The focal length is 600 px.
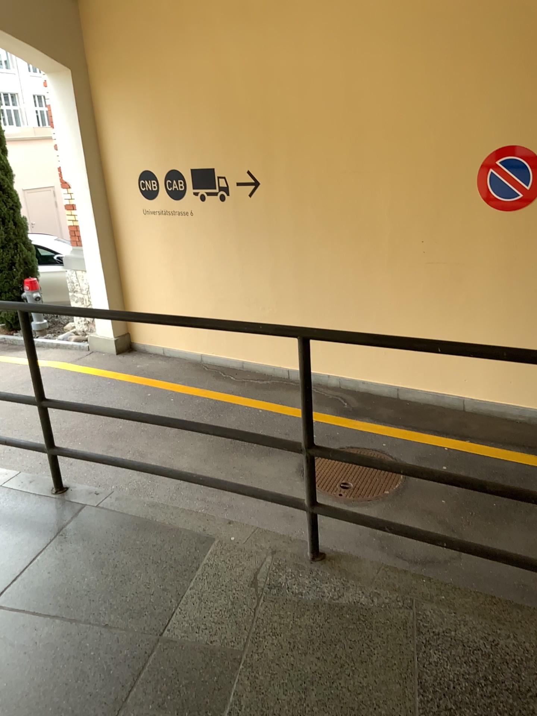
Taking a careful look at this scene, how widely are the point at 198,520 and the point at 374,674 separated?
1049mm

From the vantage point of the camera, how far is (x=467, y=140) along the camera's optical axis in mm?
4871

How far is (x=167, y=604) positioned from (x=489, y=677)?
1.07m

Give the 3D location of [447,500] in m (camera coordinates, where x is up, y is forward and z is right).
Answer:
(-1.01, 4.00, 1.21)

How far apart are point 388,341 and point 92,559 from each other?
1445 millimetres

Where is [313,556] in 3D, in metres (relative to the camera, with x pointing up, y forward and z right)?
(-0.80, 2.30, 0.18)

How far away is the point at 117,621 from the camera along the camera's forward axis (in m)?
2.06

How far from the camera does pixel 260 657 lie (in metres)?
1.88

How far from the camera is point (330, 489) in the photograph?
172 inches

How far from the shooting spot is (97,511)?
269 cm

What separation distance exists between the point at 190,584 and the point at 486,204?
12.9ft

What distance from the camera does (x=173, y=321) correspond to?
2256mm

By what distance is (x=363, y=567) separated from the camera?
223 cm

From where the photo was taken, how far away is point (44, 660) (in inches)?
75.6

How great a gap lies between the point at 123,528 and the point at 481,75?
4196 millimetres

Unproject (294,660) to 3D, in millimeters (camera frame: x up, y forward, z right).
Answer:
(-968, 1859, 82)

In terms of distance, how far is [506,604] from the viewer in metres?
2.04
